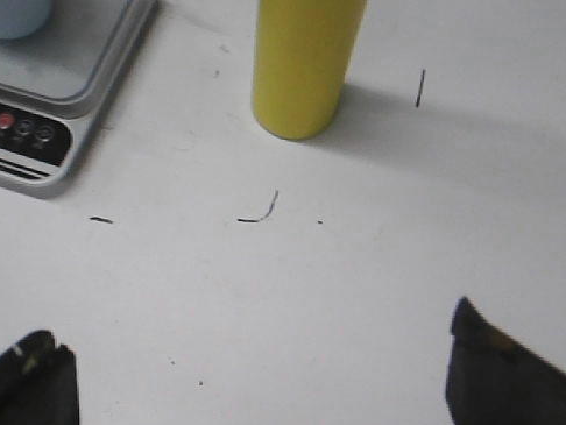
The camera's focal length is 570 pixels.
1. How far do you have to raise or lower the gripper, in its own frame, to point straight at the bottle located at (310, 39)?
The gripper's vertical error to the bottle located at (310, 39), expressed in its own frame, is 4.7cm up.
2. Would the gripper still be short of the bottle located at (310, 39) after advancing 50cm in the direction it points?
no
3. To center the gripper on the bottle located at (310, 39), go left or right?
Compared with the jaws, the bottle located at (310, 39) is off to the right.
